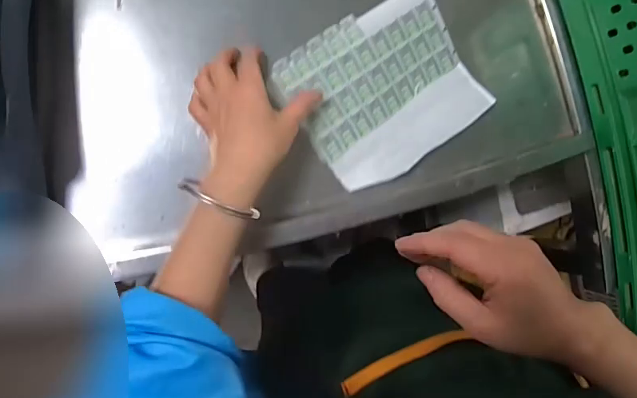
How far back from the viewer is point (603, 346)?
0.877 ft

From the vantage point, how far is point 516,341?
11.04 inches

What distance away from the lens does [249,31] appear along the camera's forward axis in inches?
18.77

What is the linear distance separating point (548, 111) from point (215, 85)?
40.3cm

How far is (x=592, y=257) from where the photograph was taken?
1.931ft

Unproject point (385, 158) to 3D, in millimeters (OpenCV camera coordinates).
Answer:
(69, -41, 498)

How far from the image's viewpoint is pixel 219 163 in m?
0.386

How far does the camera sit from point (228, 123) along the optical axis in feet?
1.311

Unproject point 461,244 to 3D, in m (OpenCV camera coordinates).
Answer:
(0.085, 0.030, 0.288)

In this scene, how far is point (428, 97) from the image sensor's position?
510 mm

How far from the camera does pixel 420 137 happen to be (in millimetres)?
503

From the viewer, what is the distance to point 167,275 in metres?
0.344

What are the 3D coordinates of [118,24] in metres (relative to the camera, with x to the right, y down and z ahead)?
(-0.211, -0.174, 0.457)
